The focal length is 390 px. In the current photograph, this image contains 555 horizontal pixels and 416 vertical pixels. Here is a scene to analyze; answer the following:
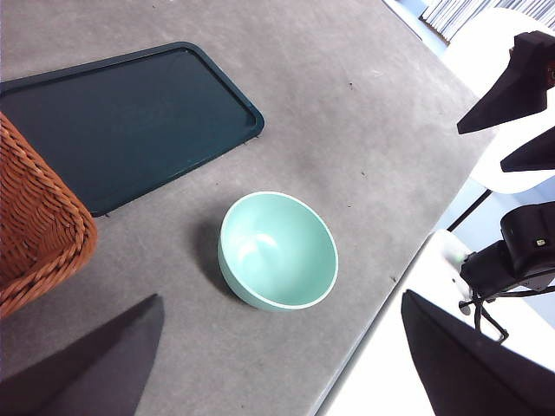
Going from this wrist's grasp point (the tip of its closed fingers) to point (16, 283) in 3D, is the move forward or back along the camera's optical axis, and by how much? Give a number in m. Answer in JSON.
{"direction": "forward", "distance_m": 0.126}

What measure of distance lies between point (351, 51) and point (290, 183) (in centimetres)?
38.8

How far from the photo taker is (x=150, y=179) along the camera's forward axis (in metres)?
0.40

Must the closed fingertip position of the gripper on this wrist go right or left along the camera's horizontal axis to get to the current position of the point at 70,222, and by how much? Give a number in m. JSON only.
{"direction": "left", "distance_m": 0.156}

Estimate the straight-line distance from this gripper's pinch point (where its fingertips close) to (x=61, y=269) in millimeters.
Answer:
208

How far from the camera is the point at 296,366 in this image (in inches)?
14.65

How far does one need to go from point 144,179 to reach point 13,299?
17.8 centimetres

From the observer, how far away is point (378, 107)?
689mm

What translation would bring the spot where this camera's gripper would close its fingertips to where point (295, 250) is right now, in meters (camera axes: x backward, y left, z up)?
(-0.303, -0.011, -0.016)

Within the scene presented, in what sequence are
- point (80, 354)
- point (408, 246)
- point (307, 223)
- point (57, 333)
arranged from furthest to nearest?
point (408, 246) > point (307, 223) > point (57, 333) > point (80, 354)

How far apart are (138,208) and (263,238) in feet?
0.43

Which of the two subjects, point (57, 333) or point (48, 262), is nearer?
point (48, 262)

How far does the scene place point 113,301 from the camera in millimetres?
328

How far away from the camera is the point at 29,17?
441 mm

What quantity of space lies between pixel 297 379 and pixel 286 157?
271mm

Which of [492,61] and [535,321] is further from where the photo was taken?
[492,61]

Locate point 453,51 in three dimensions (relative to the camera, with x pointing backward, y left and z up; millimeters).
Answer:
(-1082, -464, 429)

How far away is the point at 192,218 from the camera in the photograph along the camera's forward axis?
404 mm

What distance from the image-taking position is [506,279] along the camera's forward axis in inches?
19.25

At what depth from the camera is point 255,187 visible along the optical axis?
466 mm

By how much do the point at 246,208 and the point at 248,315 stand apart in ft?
0.35

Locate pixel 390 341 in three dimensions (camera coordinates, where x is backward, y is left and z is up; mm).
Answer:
(-436, -117, -146)

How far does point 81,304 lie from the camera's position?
1.037 feet

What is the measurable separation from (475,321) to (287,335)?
0.898 feet

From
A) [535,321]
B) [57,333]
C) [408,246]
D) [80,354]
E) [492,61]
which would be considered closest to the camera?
[80,354]

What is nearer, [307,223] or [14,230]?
[14,230]

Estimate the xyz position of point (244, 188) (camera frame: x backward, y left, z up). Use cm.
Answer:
(-45.7, 4.7, 2.3)
